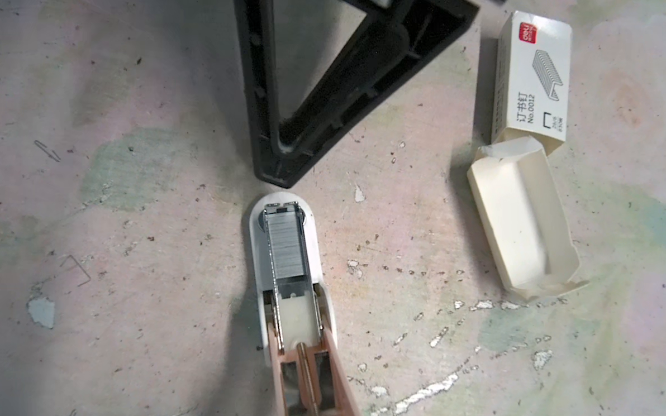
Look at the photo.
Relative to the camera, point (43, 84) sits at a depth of 0.164m.
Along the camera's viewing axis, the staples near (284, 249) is 0.141m out.
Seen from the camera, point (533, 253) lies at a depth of 0.175m.
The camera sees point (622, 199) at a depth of 0.197m.
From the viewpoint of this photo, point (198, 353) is 0.144m away.
